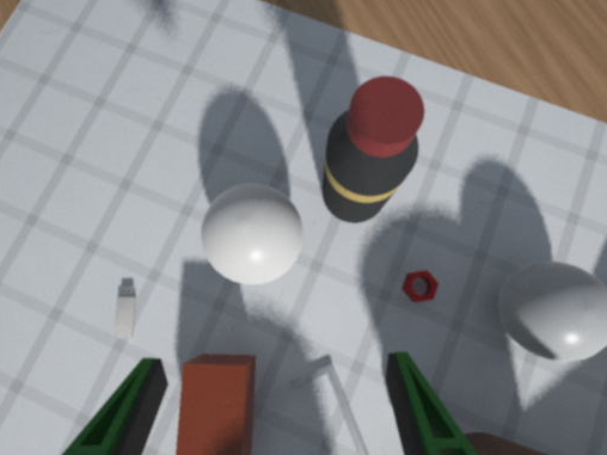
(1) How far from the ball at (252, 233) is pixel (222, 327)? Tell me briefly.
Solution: distance from pixel (222, 327) to the ball at (252, 233) is roughly 86 millimetres
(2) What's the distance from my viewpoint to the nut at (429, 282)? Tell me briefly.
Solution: Measured from the camera, the nut at (429, 282) is 238 millimetres away.
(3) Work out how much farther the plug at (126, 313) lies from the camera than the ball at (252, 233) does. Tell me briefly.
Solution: The extra depth of the plug at (126, 313) over the ball at (252, 233) is 48 millimetres.
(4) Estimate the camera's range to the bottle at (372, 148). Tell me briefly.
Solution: The bottle at (372, 148) appears at a camera distance of 150 millimetres.
